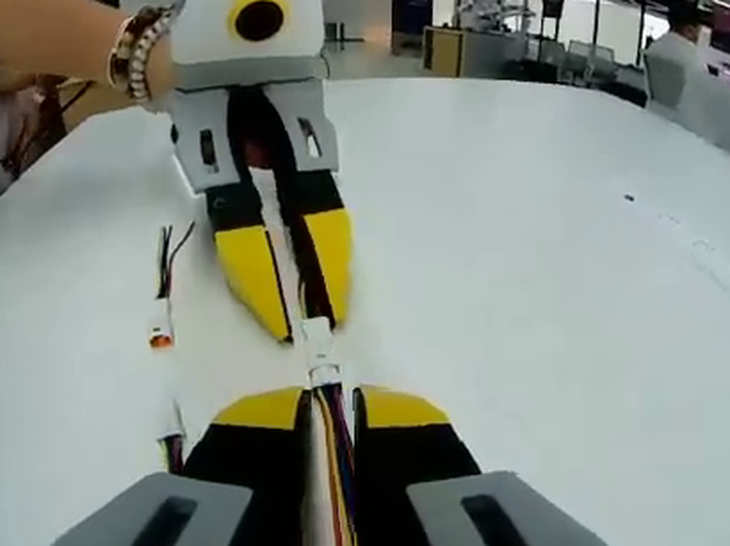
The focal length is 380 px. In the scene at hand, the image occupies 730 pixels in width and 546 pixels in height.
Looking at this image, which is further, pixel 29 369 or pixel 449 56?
pixel 449 56

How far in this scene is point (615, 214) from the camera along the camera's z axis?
246mm

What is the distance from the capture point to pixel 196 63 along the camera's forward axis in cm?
14.4

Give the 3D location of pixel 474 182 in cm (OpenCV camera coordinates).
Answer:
(8.6, -6.8, 27.6)

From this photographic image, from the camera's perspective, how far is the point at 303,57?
16.7cm

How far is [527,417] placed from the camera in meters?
0.12

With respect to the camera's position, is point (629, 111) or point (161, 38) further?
point (629, 111)

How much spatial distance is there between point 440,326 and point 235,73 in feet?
0.51

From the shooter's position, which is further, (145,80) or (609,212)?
(609,212)

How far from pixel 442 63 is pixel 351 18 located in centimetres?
175.1

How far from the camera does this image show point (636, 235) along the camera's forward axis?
224 mm

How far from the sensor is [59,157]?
327mm

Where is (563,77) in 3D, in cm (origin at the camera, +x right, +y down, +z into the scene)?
(281.0, -253.1, 412.0)

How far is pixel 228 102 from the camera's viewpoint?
17.0cm

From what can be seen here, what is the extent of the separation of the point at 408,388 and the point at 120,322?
0.432 feet

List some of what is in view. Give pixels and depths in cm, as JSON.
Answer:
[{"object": "orange plug", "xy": [161, 310], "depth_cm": 15.9}]

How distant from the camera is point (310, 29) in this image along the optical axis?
15.1 centimetres

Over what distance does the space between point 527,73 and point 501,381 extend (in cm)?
510.5
